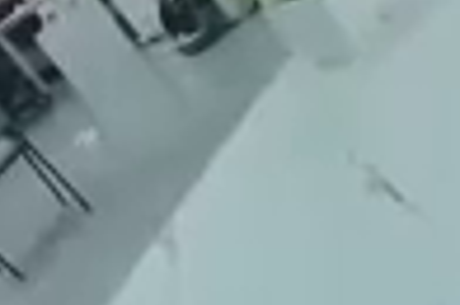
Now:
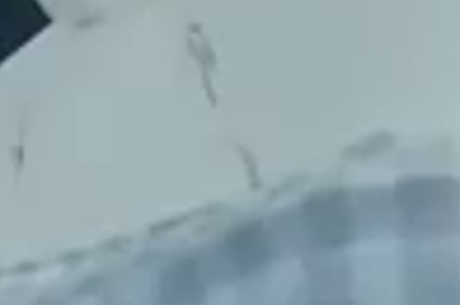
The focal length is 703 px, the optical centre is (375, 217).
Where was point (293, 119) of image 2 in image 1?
out of view
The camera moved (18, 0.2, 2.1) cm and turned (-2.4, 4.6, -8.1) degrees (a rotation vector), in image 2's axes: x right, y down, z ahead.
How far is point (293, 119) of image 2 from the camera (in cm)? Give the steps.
In image 1: out of view, so can't triangulate
Depth by eye ≈ 28.6 cm
